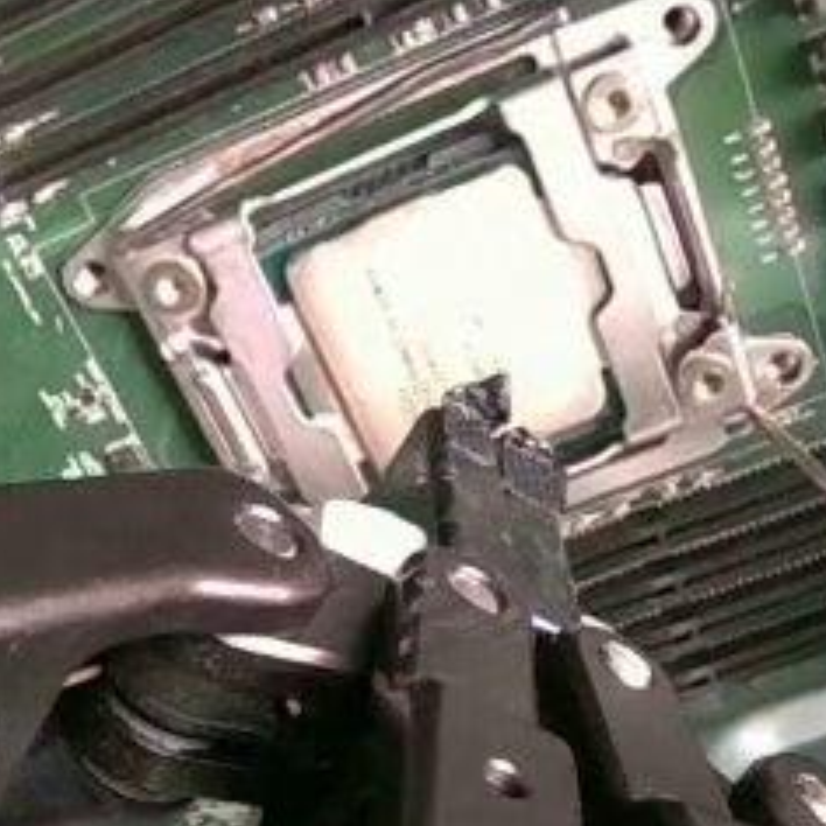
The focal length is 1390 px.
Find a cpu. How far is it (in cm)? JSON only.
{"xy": [425, 316], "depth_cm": 20.9}
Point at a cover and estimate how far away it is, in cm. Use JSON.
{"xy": [617, 197], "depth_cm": 20.0}
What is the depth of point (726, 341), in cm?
21.3
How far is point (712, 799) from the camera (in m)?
0.112
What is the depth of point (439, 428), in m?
0.159
